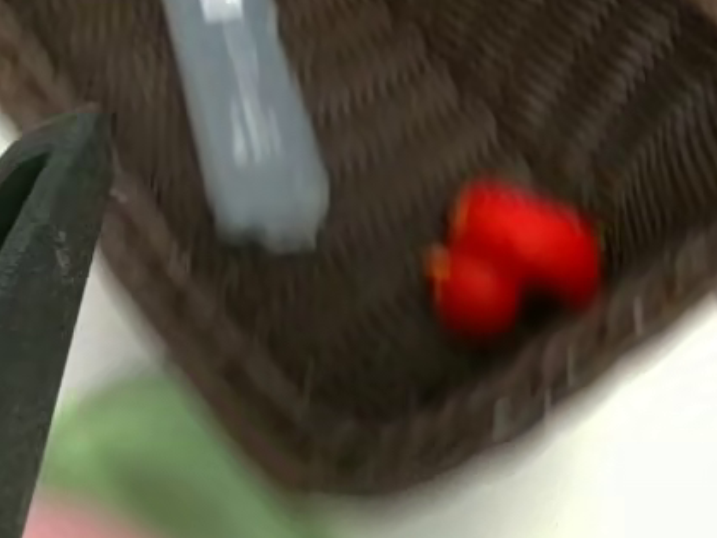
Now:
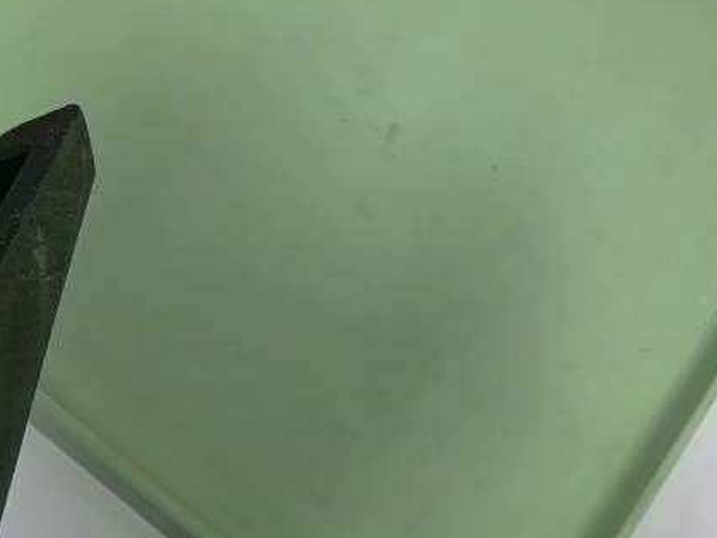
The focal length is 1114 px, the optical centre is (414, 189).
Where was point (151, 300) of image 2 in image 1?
out of view
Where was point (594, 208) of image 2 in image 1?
out of view
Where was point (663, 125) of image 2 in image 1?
out of view
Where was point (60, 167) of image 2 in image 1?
on the gripper
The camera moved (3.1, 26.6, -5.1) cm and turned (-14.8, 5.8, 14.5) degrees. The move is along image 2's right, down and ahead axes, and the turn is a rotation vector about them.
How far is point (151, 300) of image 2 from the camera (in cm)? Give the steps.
In image 1: out of view, so can't triangulate
Estimated depth ≈ 27.5 cm
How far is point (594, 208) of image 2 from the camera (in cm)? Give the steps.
In image 1: out of view, so can't triangulate
Estimated depth ≈ 30.7 cm
